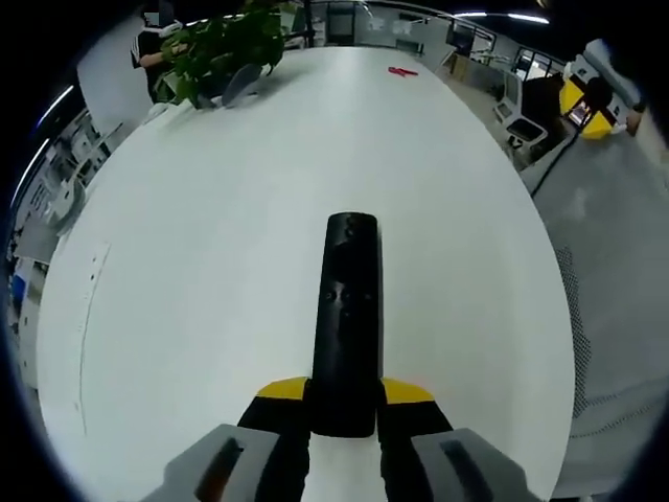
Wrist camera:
Question: depth of point (527, 267)
No need to be exact.
Answer: 6 inches

Question: how far between point (527, 267) and point (297, 321)
No need to be exact.
Answer: 9 inches

Question: How much distance separates the camera from point (319, 367)? No need to be exact.
Answer: 5 inches

Question: Estimate, in the real 3D scene, the distance from point (482, 294) to point (253, 181). No need to be exact.
Answer: 9 inches

Question: Is it point (482, 294) or point (282, 169) that's farther from the camera?
Answer: point (282, 169)

Question: Need the farther of point (205, 233) and point (297, 321) from the camera.
Answer: point (205, 233)

Question: What's the depth of point (253, 181) in this frame? No need to be exact.
Answer: 8 inches

